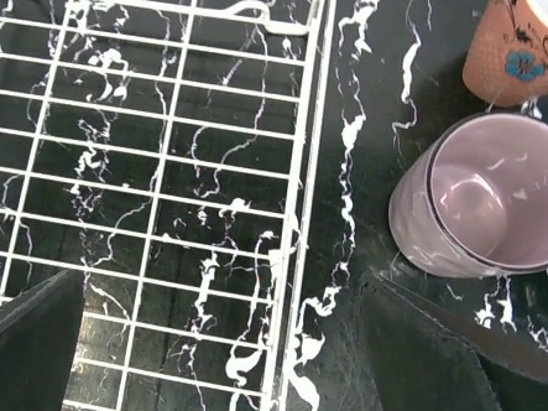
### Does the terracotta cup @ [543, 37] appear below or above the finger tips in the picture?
above

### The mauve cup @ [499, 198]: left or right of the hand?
right

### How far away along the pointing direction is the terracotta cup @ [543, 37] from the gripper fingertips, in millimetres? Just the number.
163

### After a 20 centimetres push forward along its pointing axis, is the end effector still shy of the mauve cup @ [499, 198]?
no

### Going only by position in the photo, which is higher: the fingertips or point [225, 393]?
the fingertips

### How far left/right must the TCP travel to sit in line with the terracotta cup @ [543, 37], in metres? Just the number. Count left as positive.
-0.177

